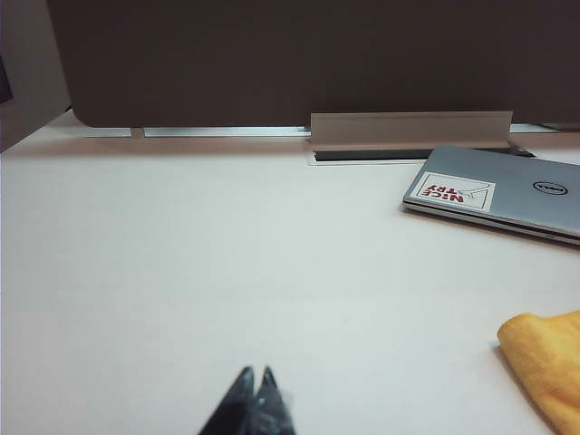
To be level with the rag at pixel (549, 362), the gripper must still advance 13.2 centimetres.
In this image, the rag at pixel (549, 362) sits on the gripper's right.
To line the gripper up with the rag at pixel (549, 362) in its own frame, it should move 17.6 centimetres to the right and 13.9 centimetres down.
